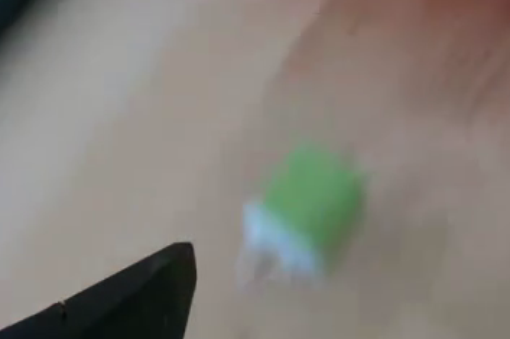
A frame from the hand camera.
the green plug at pixel (309, 205) lateral displacement	1.3 centimetres left
fingertip plane to the green plug at pixel (309, 205)	6.3 centimetres
